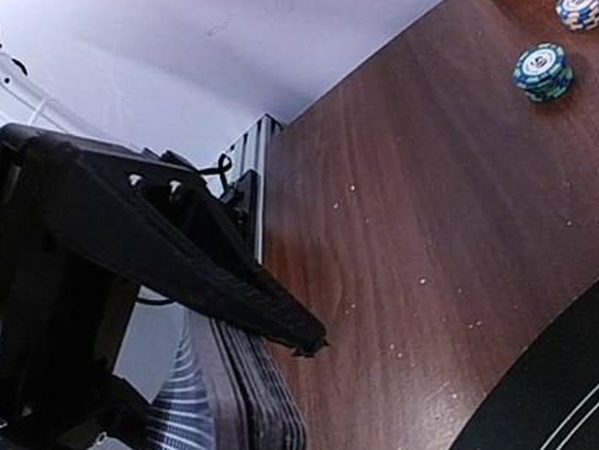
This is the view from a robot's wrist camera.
| depth order the surface at (97,112) vs the surface at (362,13) - farther | the surface at (97,112) |
| the surface at (277,97) camera depth | 67.0 cm |
| lens-to-surface at (19,138) distance | 11.7 cm |
| sensor-to-surface at (253,326) distance | 11.7 cm |
| measured depth of the surface at (49,345) | 14.2 cm |
| sensor-to-surface at (31,310) distance | 12.6 cm |
| distance from the surface at (277,97) to the surface at (253,326) | 58.9 cm |
| spatial distance the surface at (362,13) to the surface at (31,310) | 55.8 cm |
